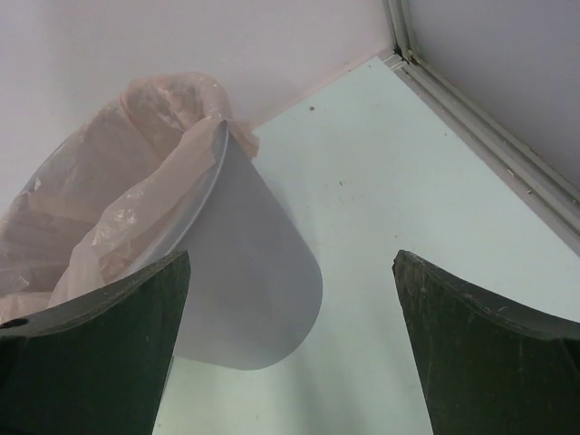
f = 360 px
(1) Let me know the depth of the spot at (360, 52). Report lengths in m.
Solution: 0.658 meters
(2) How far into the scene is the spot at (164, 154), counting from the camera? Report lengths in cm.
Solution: 40.1 centimeters
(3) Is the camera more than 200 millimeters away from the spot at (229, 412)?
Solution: yes
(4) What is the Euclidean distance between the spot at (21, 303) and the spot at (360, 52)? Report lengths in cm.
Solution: 64.1 centimeters
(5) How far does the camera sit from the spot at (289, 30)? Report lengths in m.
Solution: 0.596 meters
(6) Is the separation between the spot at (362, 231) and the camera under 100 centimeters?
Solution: yes
